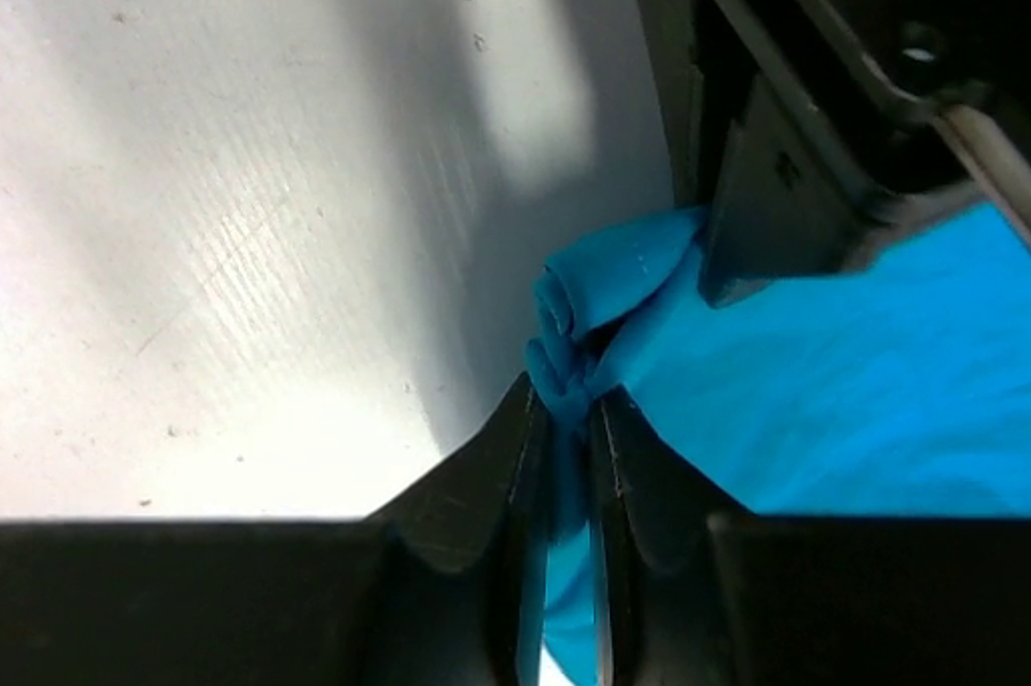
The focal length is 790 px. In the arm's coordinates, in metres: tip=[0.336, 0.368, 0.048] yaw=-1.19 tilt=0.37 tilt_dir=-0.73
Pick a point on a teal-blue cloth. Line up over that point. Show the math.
Teal-blue cloth: pixel (913, 384)
Going straight down, the gripper lands at: (518, 265)
Offset right in the image ≈ 0.109 m
Offset up in the image ≈ -0.061 m
Image right, in the arm's axes = (cos(yaw), sin(yaw)) = (cos(-1.19), sin(-1.19)) = (0.372, -0.928)
Image up, in the arm's axes = (-sin(yaw), cos(yaw)) = (0.928, 0.372)
Move = offset right · image right + offset up · image up = 0.109 · (0.372, -0.928) + (-0.061) · (0.928, 0.372) = (-0.016, -0.124) m
Goal = tip + move = (0.336, 0.368) + (-0.016, -0.124) = (0.320, 0.244) m
Length of the move = √((-0.016)² + (-0.124)²) = 0.125 m
Lined up to begin with (within 0.02 m)? 0.125 ≥ 0.02, so no
